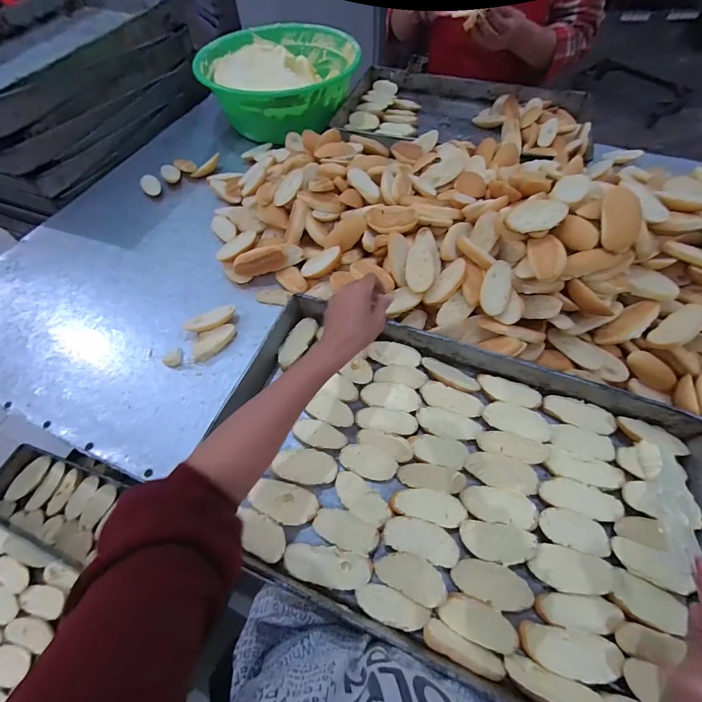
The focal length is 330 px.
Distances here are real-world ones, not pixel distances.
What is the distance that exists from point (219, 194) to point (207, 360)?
43.4cm

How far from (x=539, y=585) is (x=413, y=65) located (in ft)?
7.171

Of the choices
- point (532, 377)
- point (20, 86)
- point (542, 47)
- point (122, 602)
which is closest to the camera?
point (122, 602)

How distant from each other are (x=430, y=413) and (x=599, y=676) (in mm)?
318

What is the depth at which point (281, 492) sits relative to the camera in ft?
1.484

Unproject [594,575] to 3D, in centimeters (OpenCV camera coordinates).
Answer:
(28.1, 25.8, 38.5)

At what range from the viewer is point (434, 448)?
47.1 cm

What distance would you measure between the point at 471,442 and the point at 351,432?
6.90 inches

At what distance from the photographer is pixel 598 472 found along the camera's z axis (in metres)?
0.441

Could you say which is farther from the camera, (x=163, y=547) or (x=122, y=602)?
(x=163, y=547)

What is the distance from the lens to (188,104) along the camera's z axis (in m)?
1.024

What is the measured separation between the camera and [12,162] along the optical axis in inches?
27.04

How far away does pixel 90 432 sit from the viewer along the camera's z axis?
0.509 metres

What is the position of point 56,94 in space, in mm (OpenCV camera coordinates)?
(-624, -543, 707)

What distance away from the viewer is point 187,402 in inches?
20.94

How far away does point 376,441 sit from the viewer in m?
0.471

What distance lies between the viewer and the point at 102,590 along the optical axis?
0.686ft

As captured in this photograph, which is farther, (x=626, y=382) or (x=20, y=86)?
(x=20, y=86)

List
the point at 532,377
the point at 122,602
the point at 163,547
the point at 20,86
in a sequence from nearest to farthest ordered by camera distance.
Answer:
the point at 122,602
the point at 163,547
the point at 532,377
the point at 20,86

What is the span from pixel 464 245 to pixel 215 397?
18.45 inches

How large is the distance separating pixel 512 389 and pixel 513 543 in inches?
8.08

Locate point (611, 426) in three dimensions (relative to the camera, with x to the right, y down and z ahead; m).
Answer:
(0.364, 0.106, 0.468)

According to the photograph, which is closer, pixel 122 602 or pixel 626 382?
pixel 122 602
